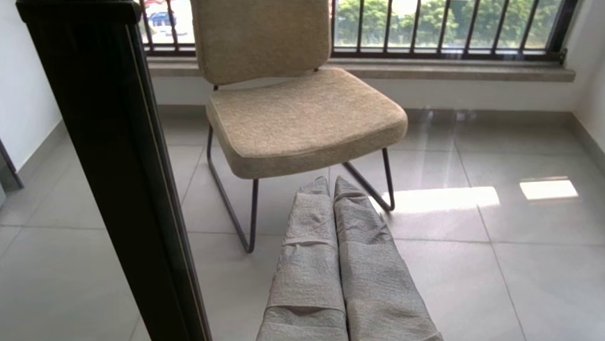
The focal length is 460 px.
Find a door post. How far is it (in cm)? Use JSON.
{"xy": [118, 192], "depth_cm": 63.0}
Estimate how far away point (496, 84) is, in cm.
203.1
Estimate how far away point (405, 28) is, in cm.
203.2
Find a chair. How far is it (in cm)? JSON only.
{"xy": [292, 95], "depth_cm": 162.5}
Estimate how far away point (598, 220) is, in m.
1.64
